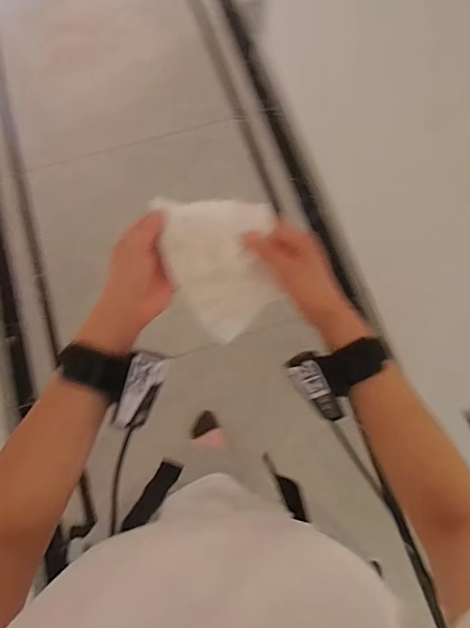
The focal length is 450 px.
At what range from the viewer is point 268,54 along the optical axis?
59.70 inches

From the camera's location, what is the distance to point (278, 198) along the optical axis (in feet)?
5.156

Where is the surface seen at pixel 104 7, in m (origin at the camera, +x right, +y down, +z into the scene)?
(-0.554, -1.326, 1.860)

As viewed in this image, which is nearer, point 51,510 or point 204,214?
point 51,510

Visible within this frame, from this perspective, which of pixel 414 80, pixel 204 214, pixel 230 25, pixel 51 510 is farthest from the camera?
pixel 230 25

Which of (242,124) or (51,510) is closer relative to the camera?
(51,510)

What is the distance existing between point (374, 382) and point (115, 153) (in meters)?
1.481

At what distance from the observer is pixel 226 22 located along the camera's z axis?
1.801 metres

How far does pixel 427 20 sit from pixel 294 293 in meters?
0.993

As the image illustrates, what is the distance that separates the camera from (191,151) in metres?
1.652

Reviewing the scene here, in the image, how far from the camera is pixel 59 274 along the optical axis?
4.999ft

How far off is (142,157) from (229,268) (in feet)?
4.433

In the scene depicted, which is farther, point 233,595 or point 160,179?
point 160,179

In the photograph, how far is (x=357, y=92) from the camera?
1.235 metres

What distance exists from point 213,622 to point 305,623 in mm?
49

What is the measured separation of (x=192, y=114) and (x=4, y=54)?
0.819 m

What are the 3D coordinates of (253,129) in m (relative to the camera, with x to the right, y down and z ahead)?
(0.070, -0.698, 1.643)

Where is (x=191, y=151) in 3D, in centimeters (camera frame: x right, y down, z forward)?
(-16.0, -61.6, 165.1)

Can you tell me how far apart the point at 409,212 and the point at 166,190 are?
2.740ft

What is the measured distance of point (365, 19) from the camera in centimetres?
110.4

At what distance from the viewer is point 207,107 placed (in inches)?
66.22

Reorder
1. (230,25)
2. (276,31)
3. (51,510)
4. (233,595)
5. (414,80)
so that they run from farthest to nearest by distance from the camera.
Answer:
(230,25)
(276,31)
(414,80)
(51,510)
(233,595)

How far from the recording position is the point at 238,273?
45.7 cm
